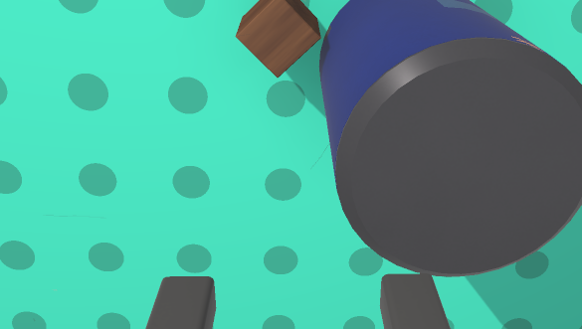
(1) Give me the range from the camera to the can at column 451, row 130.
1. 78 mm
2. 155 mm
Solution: 2. 155 mm
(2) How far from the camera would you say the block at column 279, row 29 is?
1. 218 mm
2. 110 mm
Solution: 1. 218 mm
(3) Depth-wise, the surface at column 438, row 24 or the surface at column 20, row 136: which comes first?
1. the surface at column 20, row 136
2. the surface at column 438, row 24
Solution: 2. the surface at column 438, row 24
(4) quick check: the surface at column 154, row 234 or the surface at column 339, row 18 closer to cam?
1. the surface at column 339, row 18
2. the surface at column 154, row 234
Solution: 1. the surface at column 339, row 18
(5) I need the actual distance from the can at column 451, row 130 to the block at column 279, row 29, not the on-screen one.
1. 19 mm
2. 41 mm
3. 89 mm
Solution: 3. 89 mm
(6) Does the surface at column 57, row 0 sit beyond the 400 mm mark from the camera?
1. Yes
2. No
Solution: 2. No
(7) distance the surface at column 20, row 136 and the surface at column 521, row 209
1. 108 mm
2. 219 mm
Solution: 2. 219 mm
